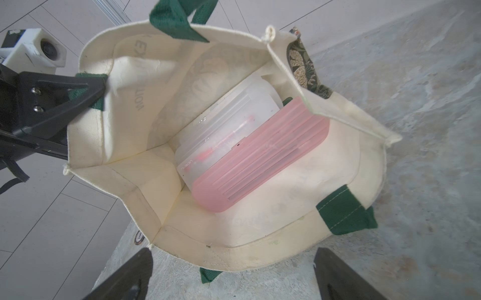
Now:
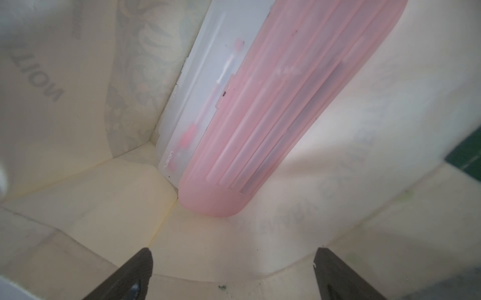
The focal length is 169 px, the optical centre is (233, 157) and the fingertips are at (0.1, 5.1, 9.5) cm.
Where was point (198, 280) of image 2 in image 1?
[198, 239]
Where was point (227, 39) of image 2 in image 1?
[246, 113]
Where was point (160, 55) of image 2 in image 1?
[200, 96]
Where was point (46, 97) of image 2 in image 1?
[135, 108]
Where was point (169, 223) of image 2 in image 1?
[181, 203]
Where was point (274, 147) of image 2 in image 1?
[257, 178]
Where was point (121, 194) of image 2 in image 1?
[157, 176]
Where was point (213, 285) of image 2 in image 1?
[203, 244]
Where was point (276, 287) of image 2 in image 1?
[237, 252]
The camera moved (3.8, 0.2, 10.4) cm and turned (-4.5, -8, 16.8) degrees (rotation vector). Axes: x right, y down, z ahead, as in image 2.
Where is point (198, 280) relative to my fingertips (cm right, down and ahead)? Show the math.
In image 1: (198, 239)
Lens distortion: small
Corrected for the turn = (198, 239) rotated by (4.5, 8, -16.8) degrees = (245, 226)
Shift in y = 226 − 280 = -54 px
Pixels from centre = 226 − 157 = 69 px
Depth = (focal length × move down − pixels from centre × move ahead) ÷ shift = (169 × 0.2 − 69 × 10.4) ÷ (-54) = (33.8 − 717.6) ÷ (-54) = -683.8 ÷ (-54) = 12.7 cm
Right of the camera ≈ -2.6 cm
Down from the camera ≈ 8.6 cm
From the fingertips = (right, down, depth) − fingertips = (-2.6, 8.6, 12.7) − (0.1, 5.1, 9.5) = (-2.7, 3.5, 3.2) cm
If I closed now, would that point be between the fingertips? no
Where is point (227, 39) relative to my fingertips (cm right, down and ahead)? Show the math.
In image 1: (246, 113)
Lens distortion: small
Corrected for the turn = (246, 113) rotated by (4.5, 8, -16.8) degrees = (254, 92)
Shift in y = 92 − 39 = 53 px
Pixels from centre = 92 − 157 = -65 px
Depth = (focal length × move down − pixels from centre × move ahead) ÷ shift = (169 × 0.2 − (-65) × 10.4) ÷ 53 = (33.8 − (-676)) ÷ 53 = 709.8 ÷ 53 = 13.4 cm
Right of the camera ≈ -0.5 cm
Down from the camera ≈ -8.8 cm
From the fingertips = (right, down, depth) − fingertips = (-0.5, -8.8, 13.4) − (0.1, 5.1, 9.5) = (-0.6, -13.9, 3.9) cm
If I closed now, would that point be between the fingertips? no
